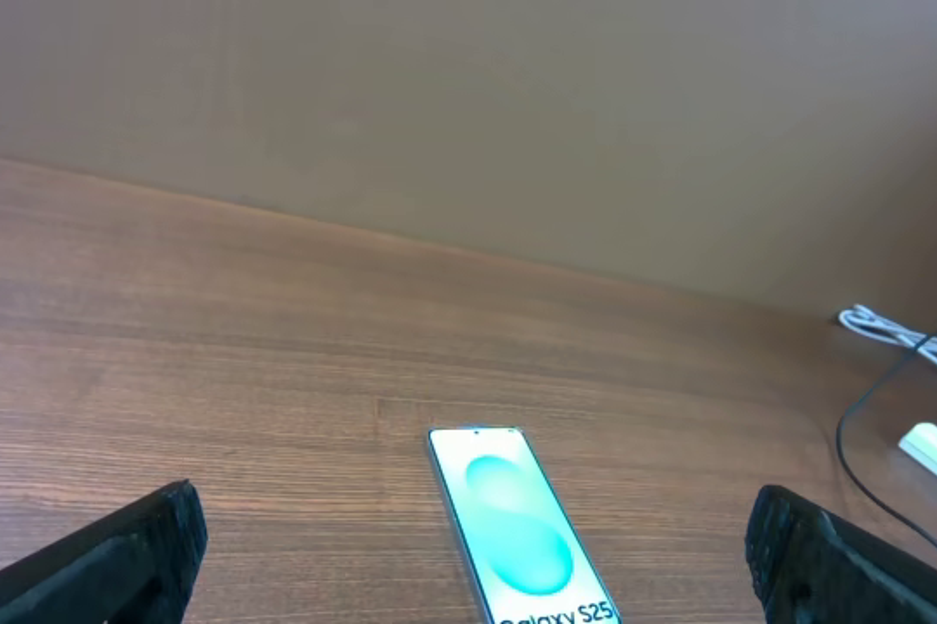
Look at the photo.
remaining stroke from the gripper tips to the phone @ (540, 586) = 12.4 centimetres
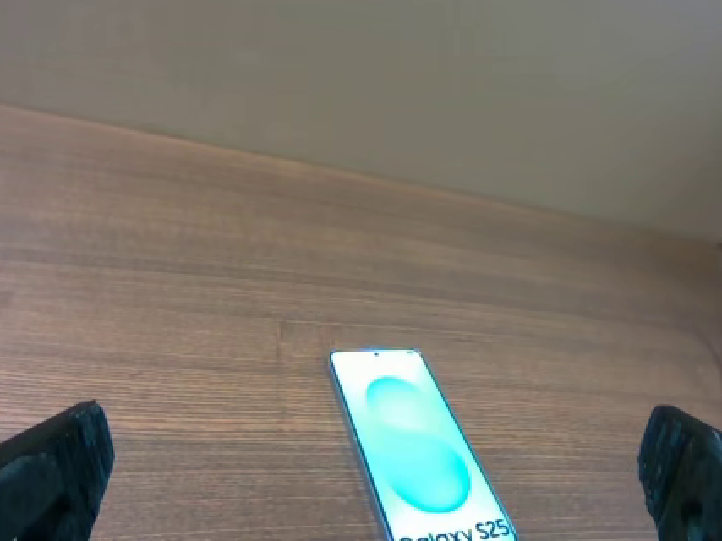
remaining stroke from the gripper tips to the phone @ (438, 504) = 12.4 centimetres
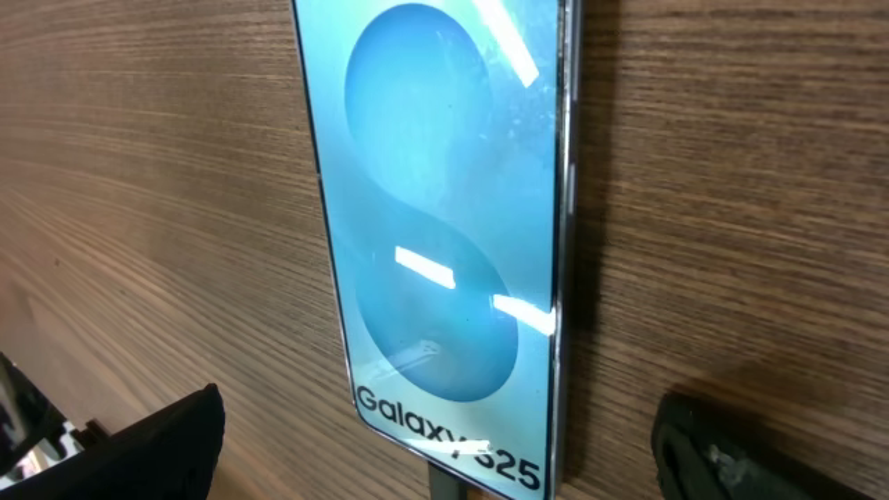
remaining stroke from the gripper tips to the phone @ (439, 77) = 2.6 centimetres
